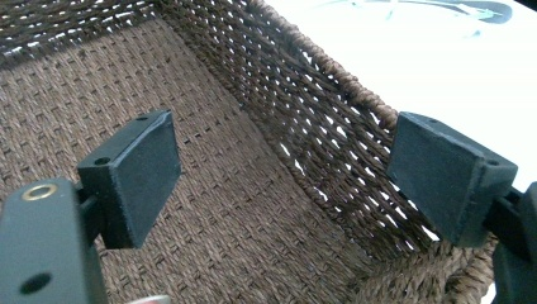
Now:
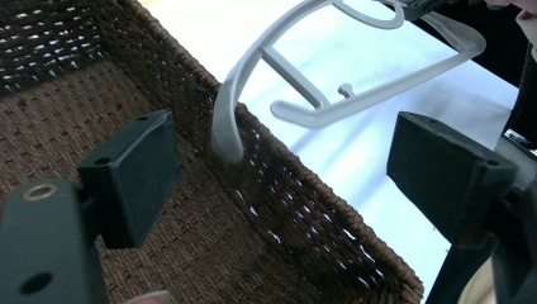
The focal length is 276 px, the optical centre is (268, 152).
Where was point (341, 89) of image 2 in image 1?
hidden
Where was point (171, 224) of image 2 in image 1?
[212, 172]
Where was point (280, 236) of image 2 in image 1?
[326, 192]
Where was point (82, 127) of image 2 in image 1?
[133, 77]
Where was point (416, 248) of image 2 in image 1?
hidden
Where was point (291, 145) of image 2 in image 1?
hidden
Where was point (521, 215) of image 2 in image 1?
on the gripper
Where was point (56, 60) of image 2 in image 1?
[113, 17]
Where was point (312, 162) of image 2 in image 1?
hidden
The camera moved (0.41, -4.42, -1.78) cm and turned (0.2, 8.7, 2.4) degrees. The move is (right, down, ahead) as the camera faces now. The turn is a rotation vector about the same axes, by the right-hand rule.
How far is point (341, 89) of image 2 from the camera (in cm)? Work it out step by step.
Match in image 1: hidden, so can't triangulate
Estimated depth ≈ 40.1 cm
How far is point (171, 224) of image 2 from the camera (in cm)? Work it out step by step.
Match in image 1: (212, 172)
Lens distortion: small
Without the rotation = (212, 172) rotated by (-0.2, -8.7, -2.4) degrees = (168, 177)
Parallax in y = 177 - 224 = -47 px
Pixels from centre = 177 - 152 = 25 px
Depth = (focal length · move down - pixels from centre · move ahead) / parallax = (276 · (-4.42) - 25 · (-1.78)) / (-47) = (-1219.92 - (-44.5)) / (-47) = -1175.42 / (-47) = 25.0 cm
